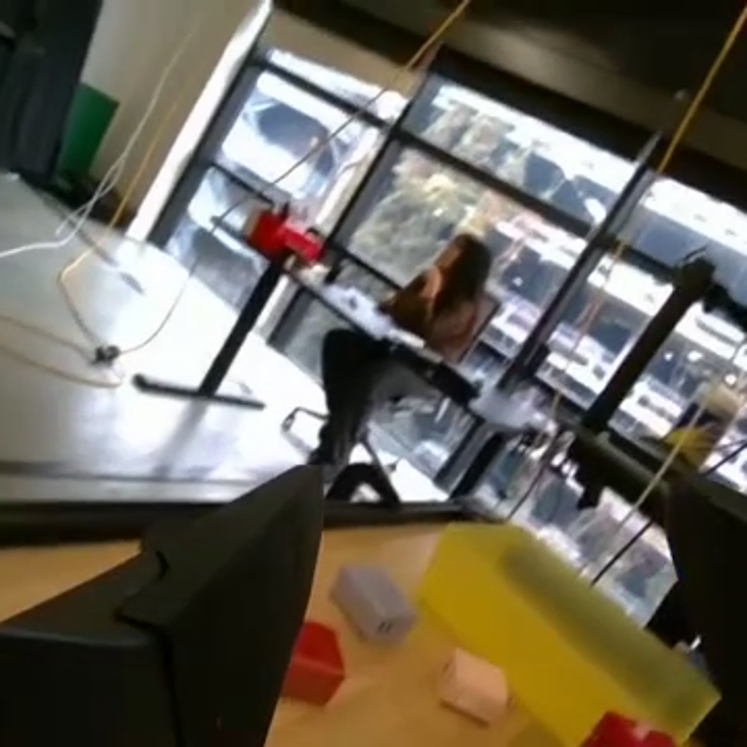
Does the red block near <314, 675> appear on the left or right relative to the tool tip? left
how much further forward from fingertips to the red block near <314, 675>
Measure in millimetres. 217 mm
